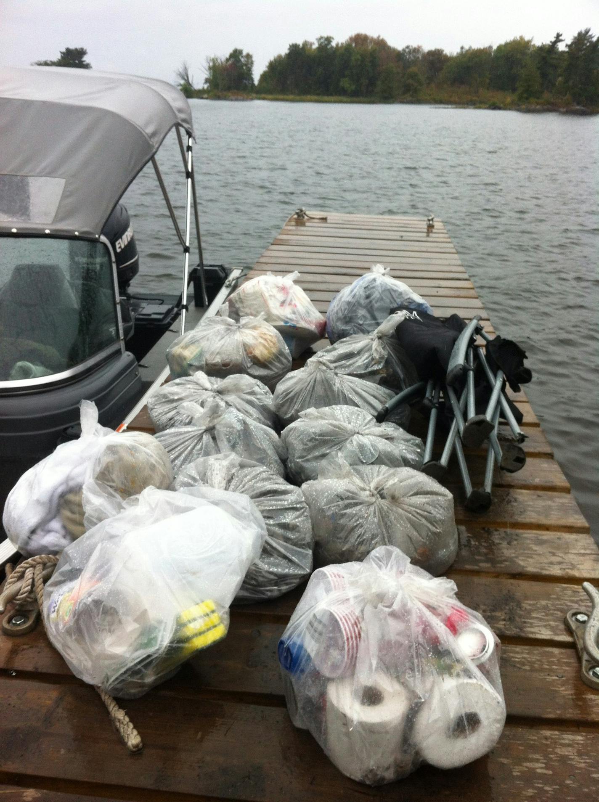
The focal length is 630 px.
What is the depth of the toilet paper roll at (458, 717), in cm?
127.5
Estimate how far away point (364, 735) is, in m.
1.275
